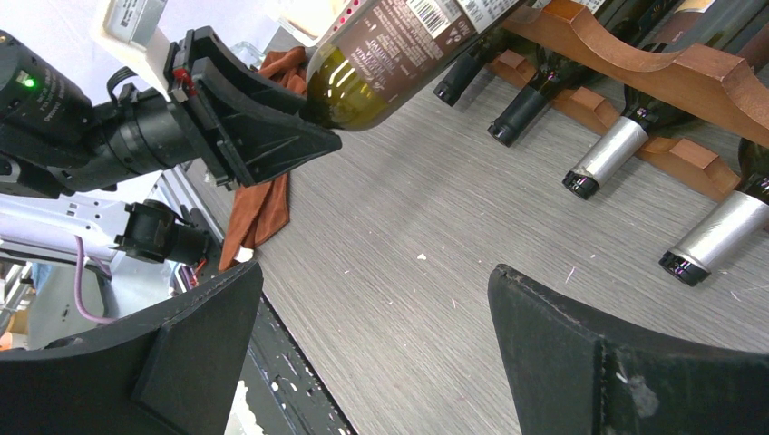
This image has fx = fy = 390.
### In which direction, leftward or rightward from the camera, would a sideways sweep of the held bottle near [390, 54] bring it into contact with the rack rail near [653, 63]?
Rightward.

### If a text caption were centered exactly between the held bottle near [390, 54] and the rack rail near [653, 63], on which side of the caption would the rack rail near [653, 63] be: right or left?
Right.

